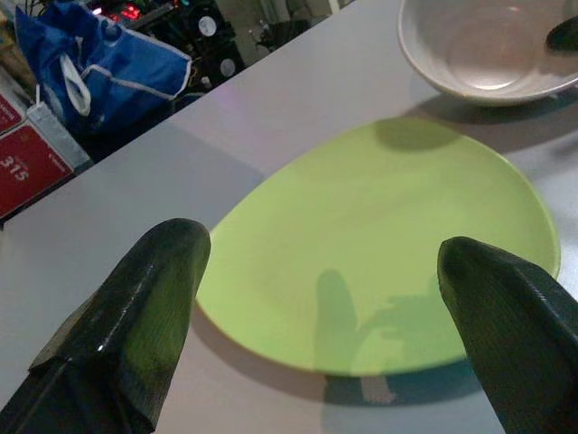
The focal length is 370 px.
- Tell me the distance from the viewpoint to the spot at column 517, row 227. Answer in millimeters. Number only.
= 196
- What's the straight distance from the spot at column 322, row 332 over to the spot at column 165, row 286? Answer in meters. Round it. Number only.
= 0.14
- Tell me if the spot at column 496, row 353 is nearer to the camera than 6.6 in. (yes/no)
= yes
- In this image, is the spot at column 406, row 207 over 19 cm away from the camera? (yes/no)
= yes
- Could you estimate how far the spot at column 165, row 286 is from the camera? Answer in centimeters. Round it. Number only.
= 7
